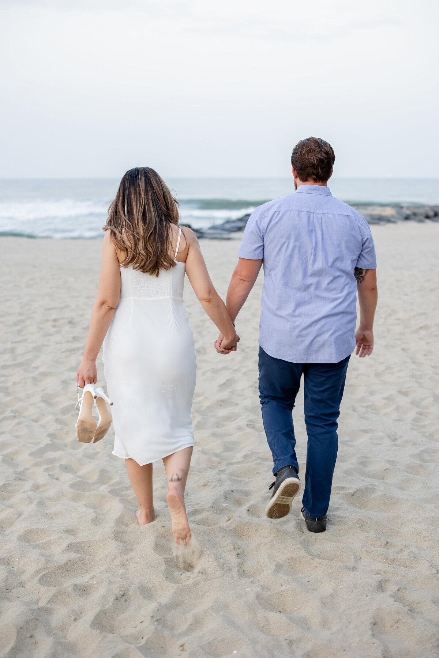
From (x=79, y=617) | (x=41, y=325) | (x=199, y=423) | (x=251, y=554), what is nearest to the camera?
(x=79, y=617)

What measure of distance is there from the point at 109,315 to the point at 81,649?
132 centimetres

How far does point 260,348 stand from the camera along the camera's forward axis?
2678 millimetres

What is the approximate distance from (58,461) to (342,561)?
1955mm

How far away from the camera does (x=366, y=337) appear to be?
112 inches

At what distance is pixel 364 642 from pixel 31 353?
4562 mm

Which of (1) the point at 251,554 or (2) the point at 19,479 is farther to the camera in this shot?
(2) the point at 19,479

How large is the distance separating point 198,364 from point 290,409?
9.72 ft

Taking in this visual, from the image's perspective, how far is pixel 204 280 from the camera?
7.84 ft

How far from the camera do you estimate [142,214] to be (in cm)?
226

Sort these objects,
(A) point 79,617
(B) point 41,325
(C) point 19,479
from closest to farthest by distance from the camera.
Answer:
(A) point 79,617 < (C) point 19,479 < (B) point 41,325

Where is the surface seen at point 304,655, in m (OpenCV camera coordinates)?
(0.30, 1.16, 1.83)

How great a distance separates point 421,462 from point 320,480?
1.17 m

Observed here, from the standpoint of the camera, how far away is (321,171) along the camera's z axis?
7.89 feet

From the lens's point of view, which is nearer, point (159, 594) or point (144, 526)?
point (159, 594)

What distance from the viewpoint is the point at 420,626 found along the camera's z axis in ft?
6.38

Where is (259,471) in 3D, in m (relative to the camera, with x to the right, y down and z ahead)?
(0.26, 0.91, 3.32)

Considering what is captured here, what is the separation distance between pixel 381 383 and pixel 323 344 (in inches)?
107

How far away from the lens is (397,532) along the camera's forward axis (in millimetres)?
2613

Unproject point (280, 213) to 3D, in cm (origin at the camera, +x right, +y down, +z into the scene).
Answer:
(28, -53, 238)

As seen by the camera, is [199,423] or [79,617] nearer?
[79,617]

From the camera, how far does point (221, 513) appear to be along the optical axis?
282 cm

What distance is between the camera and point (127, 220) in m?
2.26
